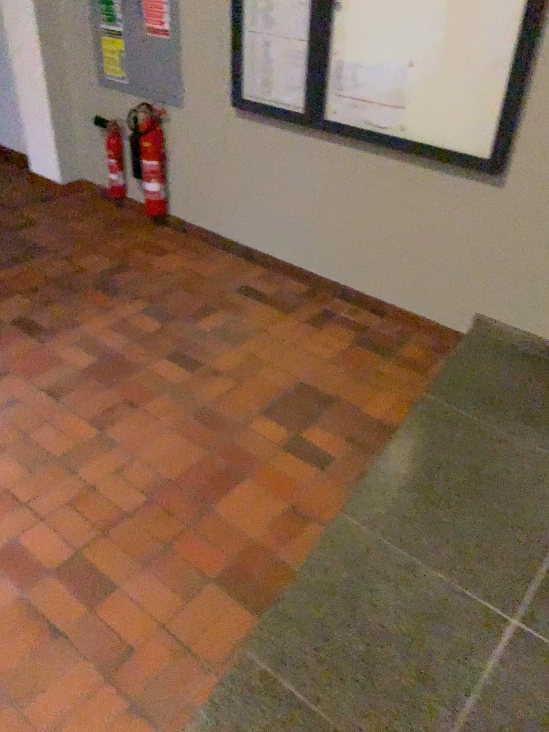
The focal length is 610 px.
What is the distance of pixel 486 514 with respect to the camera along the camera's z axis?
1.96 metres

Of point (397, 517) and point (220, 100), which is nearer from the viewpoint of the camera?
point (397, 517)

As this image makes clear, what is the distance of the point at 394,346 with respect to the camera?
118 inches

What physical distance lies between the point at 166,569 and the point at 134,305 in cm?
166

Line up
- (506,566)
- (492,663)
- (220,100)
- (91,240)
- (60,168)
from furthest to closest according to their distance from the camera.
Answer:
1. (60,168)
2. (91,240)
3. (220,100)
4. (506,566)
5. (492,663)

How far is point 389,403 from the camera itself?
8.65 feet

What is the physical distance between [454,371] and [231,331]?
1.10 m

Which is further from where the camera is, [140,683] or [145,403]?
[145,403]

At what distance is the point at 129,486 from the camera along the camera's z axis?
222 cm

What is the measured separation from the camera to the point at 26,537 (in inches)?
80.0

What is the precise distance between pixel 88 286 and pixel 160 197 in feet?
2.89

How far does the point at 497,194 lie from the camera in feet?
8.57

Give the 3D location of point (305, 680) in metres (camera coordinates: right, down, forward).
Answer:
(0.08, 0.80, 1.51)

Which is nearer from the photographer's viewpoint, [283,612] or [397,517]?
[283,612]

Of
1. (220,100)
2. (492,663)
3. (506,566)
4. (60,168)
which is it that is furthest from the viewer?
(60,168)

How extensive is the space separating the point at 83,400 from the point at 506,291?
6.34 ft

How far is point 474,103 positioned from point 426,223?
573 mm

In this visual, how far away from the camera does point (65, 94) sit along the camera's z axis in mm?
4141

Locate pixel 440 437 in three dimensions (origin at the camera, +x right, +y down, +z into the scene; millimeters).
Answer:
(617, 293, 2260)

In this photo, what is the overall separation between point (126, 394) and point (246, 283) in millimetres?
1117

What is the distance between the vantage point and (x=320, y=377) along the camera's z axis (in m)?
2.78

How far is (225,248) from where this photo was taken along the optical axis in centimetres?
381

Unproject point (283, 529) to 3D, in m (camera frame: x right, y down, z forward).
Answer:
(0.03, 0.58, 2.09)
